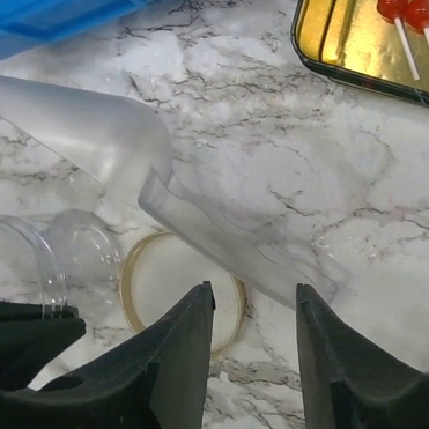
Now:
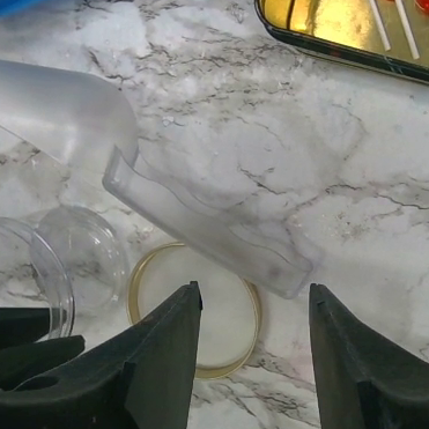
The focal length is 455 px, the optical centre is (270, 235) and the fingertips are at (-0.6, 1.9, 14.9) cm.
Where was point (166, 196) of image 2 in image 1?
[197, 215]
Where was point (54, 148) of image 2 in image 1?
[94, 167]
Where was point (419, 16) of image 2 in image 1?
out of view
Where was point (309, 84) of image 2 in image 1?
[339, 111]
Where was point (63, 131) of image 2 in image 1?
[102, 151]
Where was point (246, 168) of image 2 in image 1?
[276, 190]
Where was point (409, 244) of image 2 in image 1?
out of view
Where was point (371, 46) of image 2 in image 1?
[401, 76]
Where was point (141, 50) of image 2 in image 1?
[178, 76]
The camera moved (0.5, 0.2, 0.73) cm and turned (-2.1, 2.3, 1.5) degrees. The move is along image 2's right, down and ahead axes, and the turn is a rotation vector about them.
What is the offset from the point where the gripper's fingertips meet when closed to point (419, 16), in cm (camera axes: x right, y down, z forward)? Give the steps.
Same point in image 1: out of view, so can't triangulate
Depth by eye ≈ 19.9 cm
Right of the camera = (x − centre x) × depth / focal length = (419 − 270) × 19.9 / 455 = 6.5 cm
Down from the camera = (y − centre y) × depth / focal length = (16 − 235) × 19.9 / 455 = -9.6 cm
Offset = (right, down, depth) − fingertips = (6.5, -9.6, 19.9) − (-0.6, 1.9, 14.9) = (7.1, -11.5, 5.0) cm
Is that point where the fingertips would close? no
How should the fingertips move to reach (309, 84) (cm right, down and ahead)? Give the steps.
Same point in image 1: (339, 111)
Lens distortion: small
Corrected for the turn = (339, 111) rotated by (2.1, -2.3, -1.5) degrees = (318, 92)
Shift in x = 318 − 309 = 9 px, too small to triangulate
Depth by eye ≈ 22.8 cm
Right of the camera = (x − centre x) × depth / focal length = (309 − 270) × 22.8 / 455 = 2.0 cm
Down from the camera = (y − centre y) × depth / focal length = (84 − 235) × 22.8 / 455 = -7.6 cm
Offset = (right, down, depth) − fingertips = (2.0, -7.6, 22.8) − (-0.6, 1.9, 14.9) = (2.6, -9.5, 7.9) cm
Is that point where the fingertips would close? no
